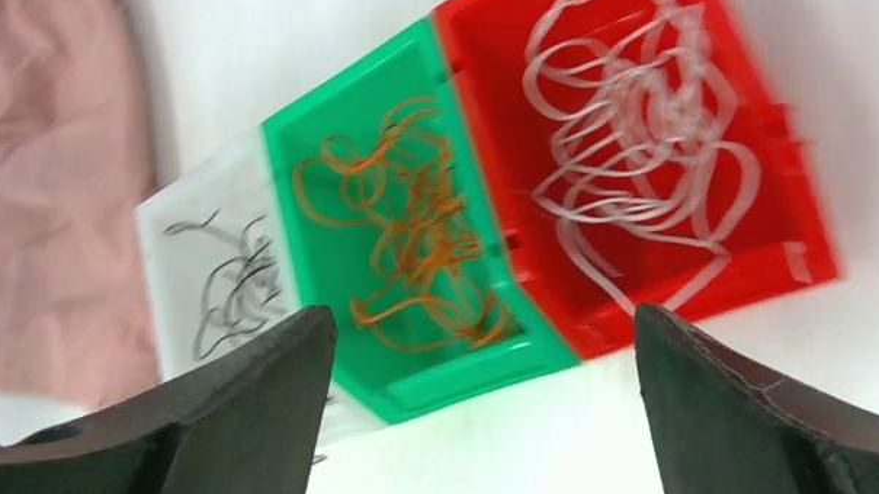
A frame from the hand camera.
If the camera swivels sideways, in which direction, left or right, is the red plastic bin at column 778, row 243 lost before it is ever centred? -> left
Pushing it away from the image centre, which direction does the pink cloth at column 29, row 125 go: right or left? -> left
